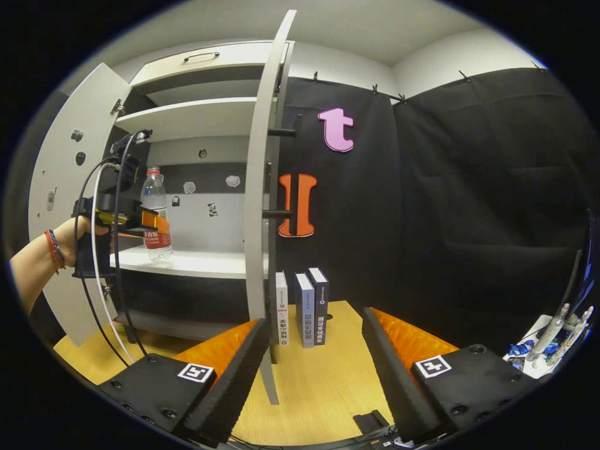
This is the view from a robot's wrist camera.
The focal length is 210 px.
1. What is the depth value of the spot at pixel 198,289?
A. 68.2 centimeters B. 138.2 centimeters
A
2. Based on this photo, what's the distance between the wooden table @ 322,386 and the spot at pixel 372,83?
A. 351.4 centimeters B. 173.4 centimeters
B
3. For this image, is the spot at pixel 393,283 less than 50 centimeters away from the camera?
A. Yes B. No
B
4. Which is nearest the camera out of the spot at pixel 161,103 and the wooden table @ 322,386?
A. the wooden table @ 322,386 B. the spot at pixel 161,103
A
